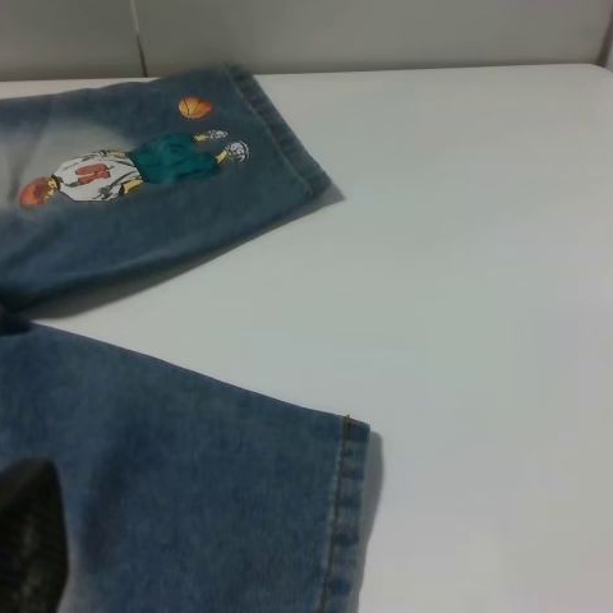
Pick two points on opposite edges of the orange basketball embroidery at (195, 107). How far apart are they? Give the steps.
Physical size ~ 2.5 cm
Edge pixels: (179, 107), (211, 107)
Apparent size = 211 - 179 = 32 px
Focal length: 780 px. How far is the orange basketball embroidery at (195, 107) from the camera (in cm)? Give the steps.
Depth = focal length * physical size / apparent size = 780 * 2.5 / 32 = 60.9 cm
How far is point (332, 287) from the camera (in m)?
0.501
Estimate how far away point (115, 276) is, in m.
0.492
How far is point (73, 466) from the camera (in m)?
0.408
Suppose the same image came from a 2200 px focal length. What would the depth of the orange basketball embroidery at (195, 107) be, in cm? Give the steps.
Depth = focal length * physical size / apparent size = 2200 * 2.5 / 32 = 171.9 cm
